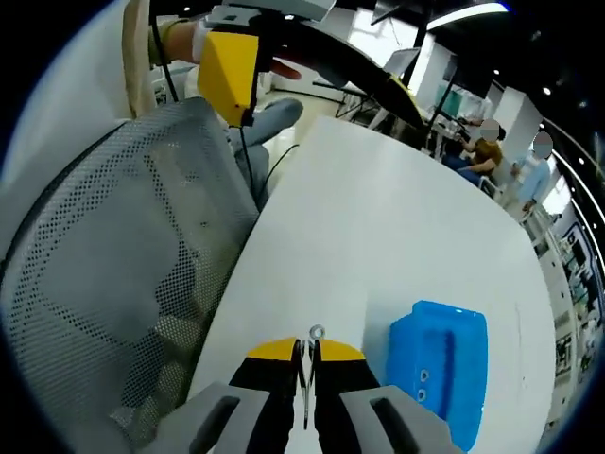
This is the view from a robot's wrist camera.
Prompt: distance from camera to pixel <422, 236>? (in metres)
Response: 0.277m.

Prompt: Which one's further back, pixel <286, 102> or pixel <429, 331>?
Response: Pixel <286, 102>.

Prompt: Range to pixel <222, 313>? (in metres)
Response: 0.161m.

Prompt: Tell me the distance from the viewpoint to pixel <414, 108>. (in metres)
Response: 0.110m.

Prompt: Estimate how far from the lens pixel <188, 365> is. (in metres)
Response: 0.150m.

